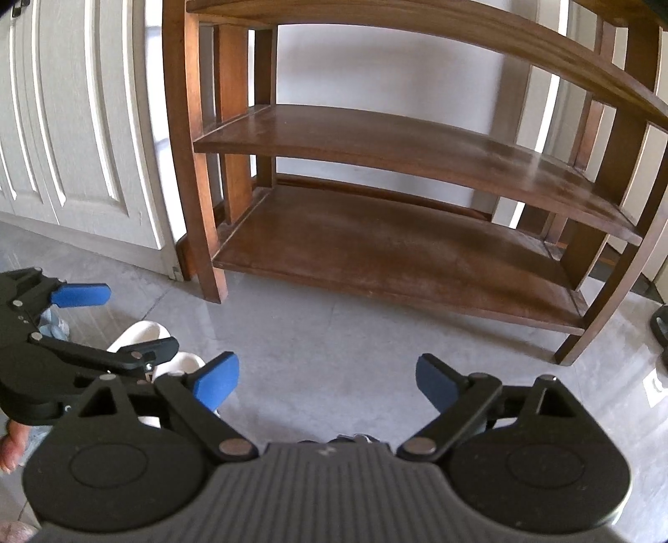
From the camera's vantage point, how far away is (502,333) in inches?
19.40

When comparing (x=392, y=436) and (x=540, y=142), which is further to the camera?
(x=540, y=142)

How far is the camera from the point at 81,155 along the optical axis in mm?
387

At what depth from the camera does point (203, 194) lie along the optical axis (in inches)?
15.23

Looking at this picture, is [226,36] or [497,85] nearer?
[226,36]

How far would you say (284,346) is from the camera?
18.01 inches

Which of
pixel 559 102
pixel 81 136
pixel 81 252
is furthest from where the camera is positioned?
pixel 81 252

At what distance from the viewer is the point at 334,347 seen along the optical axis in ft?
1.517

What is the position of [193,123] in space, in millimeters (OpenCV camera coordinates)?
(-169, -195, 316)

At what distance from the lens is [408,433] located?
14.28 inches

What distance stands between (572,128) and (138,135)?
0.793 meters

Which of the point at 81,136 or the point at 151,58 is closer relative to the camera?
the point at 151,58

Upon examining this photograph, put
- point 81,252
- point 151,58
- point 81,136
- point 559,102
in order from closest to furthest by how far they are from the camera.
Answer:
point 151,58
point 81,136
point 559,102
point 81,252

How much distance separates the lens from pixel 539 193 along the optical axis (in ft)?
0.910

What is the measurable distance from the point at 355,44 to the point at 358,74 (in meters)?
0.070

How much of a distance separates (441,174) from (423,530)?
1.017 feet

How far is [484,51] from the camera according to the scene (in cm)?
43.0

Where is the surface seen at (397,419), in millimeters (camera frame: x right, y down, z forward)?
(84, 175, 377)

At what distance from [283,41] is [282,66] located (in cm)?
6.1

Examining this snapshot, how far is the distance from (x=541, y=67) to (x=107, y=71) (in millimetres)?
658

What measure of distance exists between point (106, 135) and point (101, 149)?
30 millimetres

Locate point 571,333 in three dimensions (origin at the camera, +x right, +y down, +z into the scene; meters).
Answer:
(0.376, 0.077, 0.387)

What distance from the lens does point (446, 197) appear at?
667 mm
